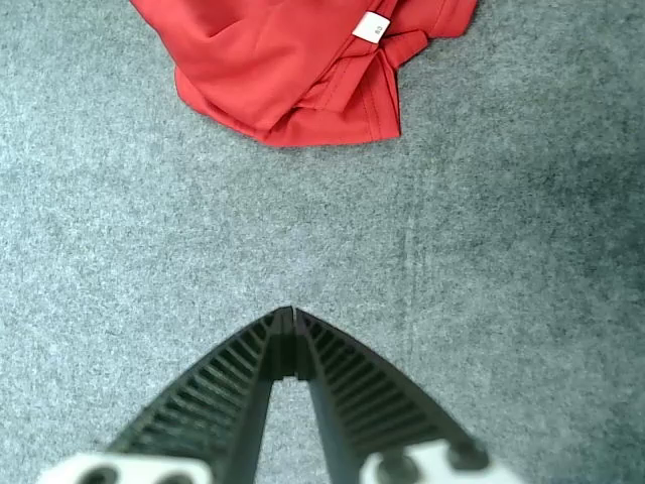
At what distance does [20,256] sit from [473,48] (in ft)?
1.217

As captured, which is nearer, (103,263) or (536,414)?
(536,414)

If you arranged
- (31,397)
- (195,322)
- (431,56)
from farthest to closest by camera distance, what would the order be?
(31,397)
(195,322)
(431,56)

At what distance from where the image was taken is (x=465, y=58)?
27.3cm

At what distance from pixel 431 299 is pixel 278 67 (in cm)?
16.2

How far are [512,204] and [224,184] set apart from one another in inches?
7.34

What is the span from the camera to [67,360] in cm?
34.9

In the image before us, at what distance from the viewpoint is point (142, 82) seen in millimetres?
344

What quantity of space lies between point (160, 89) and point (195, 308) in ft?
0.536

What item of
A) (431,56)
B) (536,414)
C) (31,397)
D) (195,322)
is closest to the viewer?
(536,414)

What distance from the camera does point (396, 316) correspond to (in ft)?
0.902

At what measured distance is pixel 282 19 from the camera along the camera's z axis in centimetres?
25.0

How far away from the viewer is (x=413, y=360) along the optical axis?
0.886ft

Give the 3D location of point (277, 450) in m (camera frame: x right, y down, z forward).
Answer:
(-0.027, 0.133, 0.293)

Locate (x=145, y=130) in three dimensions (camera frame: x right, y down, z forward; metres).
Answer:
(-0.130, -0.084, 0.340)

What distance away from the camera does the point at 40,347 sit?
0.358 metres

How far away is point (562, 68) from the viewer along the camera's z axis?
25.7 centimetres

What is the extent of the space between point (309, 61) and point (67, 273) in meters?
0.249

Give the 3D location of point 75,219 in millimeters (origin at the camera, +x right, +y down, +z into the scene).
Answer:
(-191, -18, 356)

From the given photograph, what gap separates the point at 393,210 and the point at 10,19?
0.375 metres

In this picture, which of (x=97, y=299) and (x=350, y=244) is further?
(x=97, y=299)

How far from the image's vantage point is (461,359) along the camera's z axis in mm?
262

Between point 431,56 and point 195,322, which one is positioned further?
point 195,322
